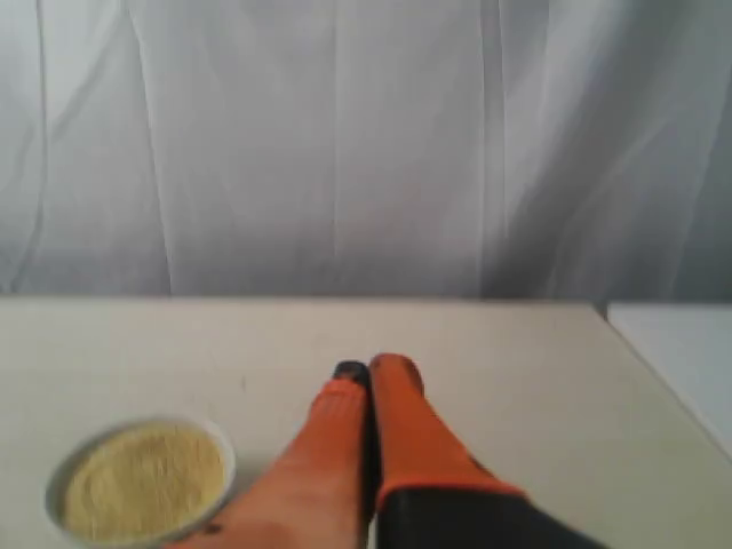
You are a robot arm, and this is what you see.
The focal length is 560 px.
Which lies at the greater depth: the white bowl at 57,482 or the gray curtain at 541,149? That's the gray curtain.
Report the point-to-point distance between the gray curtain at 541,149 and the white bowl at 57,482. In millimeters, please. Approximately 661 millimeters.
